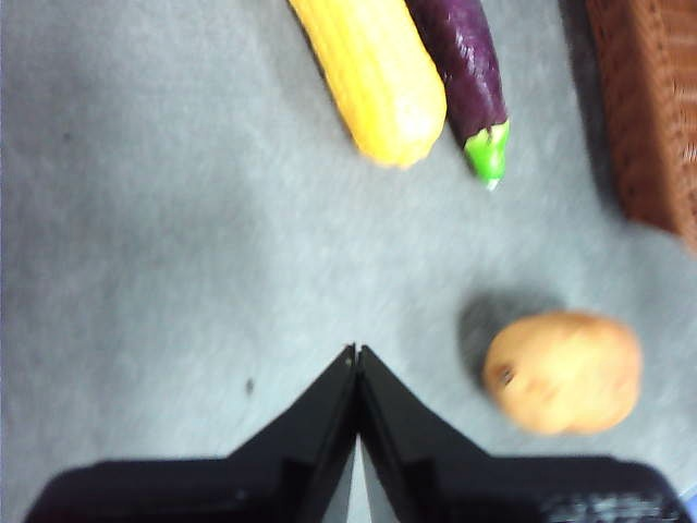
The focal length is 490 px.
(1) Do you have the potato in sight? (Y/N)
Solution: Y.
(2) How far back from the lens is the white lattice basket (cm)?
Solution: No white lattice basket visible.
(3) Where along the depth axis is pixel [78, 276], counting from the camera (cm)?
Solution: Roughly 17.0 cm.
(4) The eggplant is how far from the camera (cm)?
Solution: Roughly 24.3 cm.
